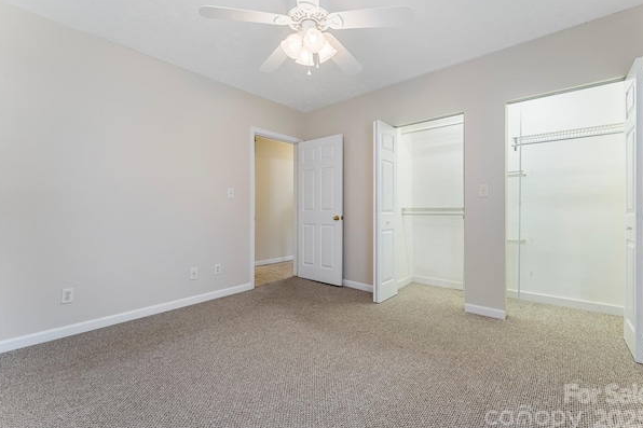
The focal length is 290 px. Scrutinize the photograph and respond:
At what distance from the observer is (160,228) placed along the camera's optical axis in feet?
9.73

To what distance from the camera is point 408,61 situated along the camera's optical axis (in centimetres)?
290

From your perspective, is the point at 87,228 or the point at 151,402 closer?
the point at 151,402

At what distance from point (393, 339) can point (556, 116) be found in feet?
9.61

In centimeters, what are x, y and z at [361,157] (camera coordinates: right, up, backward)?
(53, 72, -375)

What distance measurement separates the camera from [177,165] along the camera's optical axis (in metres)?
3.09

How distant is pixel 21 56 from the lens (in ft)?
7.38

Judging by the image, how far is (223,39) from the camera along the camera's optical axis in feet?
8.40

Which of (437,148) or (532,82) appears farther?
(437,148)

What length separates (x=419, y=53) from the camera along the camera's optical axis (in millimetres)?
2735

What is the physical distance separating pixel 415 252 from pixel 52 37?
4.32 m

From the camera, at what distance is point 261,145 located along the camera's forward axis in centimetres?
565

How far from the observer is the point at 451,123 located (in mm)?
3630

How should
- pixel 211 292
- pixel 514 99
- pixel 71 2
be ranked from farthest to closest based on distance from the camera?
pixel 211 292, pixel 514 99, pixel 71 2

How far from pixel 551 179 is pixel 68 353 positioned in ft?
15.2

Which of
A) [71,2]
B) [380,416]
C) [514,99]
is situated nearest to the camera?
[380,416]

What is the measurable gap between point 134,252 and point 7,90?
4.90ft

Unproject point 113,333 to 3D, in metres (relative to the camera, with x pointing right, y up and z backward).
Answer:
(-1.71, -0.99, -2.44)

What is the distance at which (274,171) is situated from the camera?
235 inches

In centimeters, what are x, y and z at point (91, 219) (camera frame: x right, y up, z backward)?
(-197, -5, -255)

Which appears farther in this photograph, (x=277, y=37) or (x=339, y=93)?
(x=339, y=93)

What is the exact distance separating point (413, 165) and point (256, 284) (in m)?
2.77

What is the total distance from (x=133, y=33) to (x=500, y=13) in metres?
2.95
